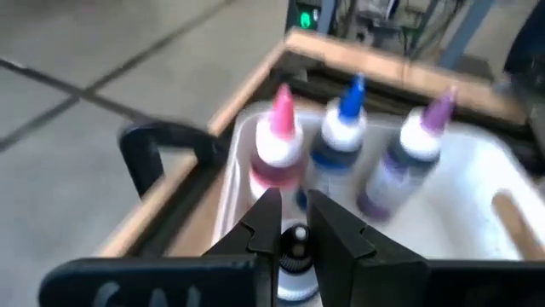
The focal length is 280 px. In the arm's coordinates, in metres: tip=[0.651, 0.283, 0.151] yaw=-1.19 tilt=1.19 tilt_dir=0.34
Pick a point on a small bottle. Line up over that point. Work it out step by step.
Small bottle: pixel (295, 261)
Where the gripper would land: (280, 290)
Gap right in the picture ≈ -0.003 m
Gap up in the picture ≈ -0.024 m (as if seen from straight overhead; perspective puts the point's pixel above the landing spot)
Picture right, in the arm's axes = (cos(yaw), sin(yaw)) = (cos(-1.19), sin(-1.19)) = (0.372, -0.928)
Picture up, in the arm's axes = (-sin(yaw), cos(yaw)) = (0.928, 0.372)
Move = gap right · picture right + gap up · picture up = -0.003 · (0.372, -0.928) + (-0.024) · (0.928, 0.372) = (-0.023, -0.006) m
New position = tip + move = (0.651, 0.283) + (-0.023, -0.006) = (0.628, 0.277) m
Length of the move = √((-0.023)² + (-0.006)²) = 0.024 m
Lined up before the move (within 0.02 m)? 0.024 ≥ 0.02, so no
